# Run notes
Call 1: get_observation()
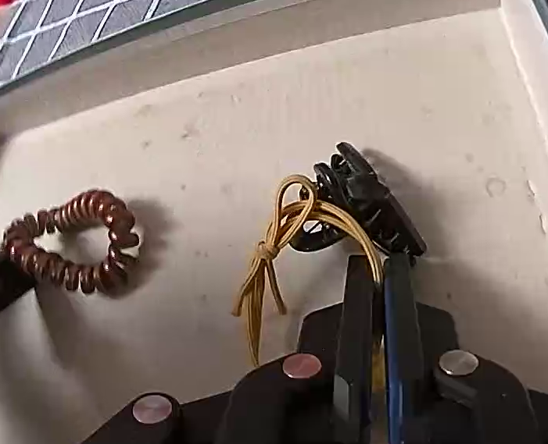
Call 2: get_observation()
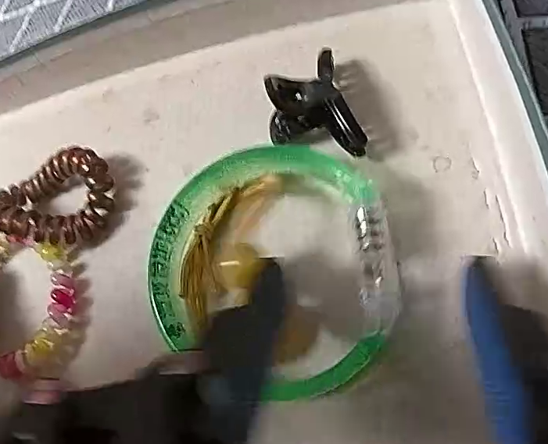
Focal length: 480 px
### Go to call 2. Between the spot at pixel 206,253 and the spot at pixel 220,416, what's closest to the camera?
The nearer one is the spot at pixel 220,416.

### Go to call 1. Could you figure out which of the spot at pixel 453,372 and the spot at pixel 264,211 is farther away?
The spot at pixel 264,211 lies farther out.

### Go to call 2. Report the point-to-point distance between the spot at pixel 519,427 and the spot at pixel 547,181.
Looks like 6.3 cm.

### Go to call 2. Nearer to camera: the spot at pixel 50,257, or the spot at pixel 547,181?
The spot at pixel 547,181 is nearer the lens.

